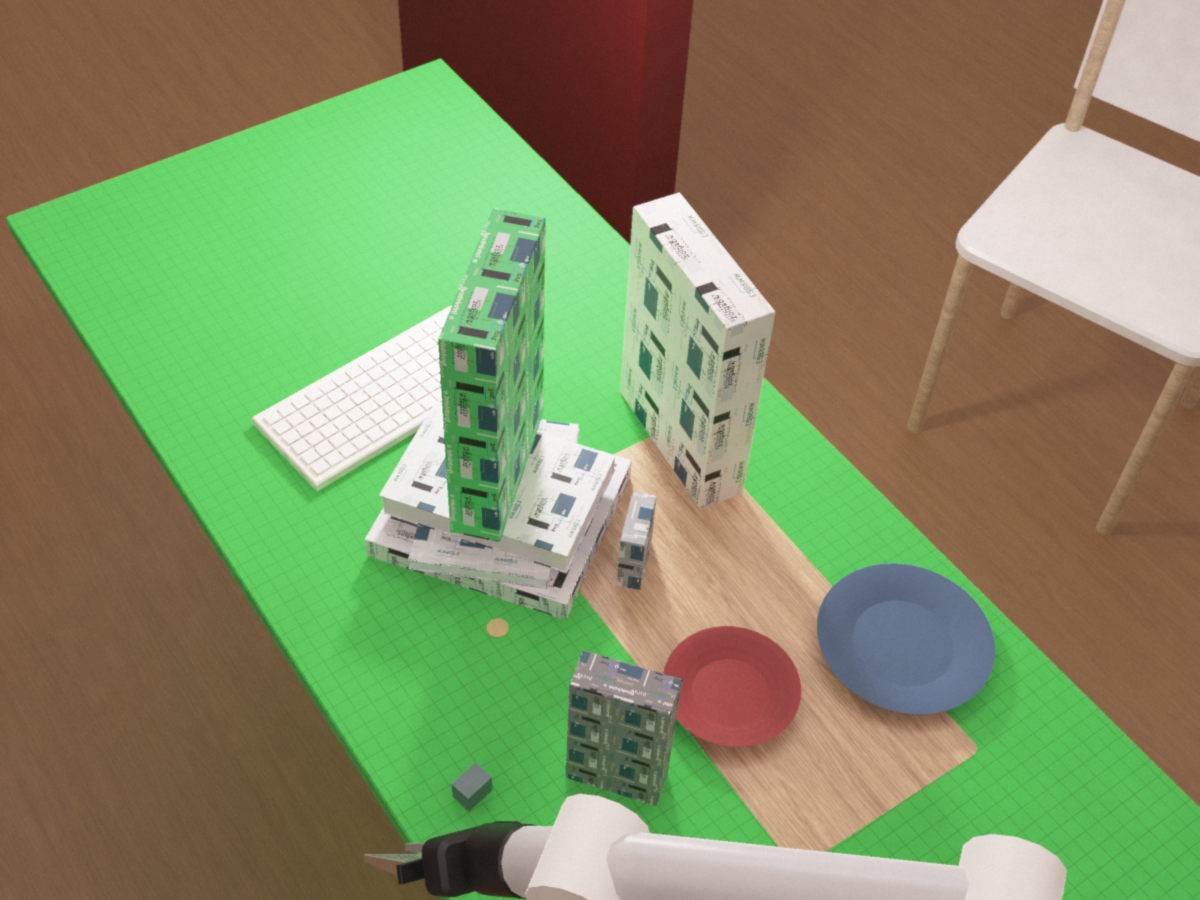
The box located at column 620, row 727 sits 1.34 m from the camera.
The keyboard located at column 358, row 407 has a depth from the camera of 1.73 m.
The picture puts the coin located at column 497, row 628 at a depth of 1.55 m.
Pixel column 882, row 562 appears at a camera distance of 1.63 m.
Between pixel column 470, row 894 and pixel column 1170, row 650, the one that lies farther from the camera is pixel column 1170, row 650.
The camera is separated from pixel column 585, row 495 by 1.57 m.
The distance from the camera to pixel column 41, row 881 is 2.12 m.
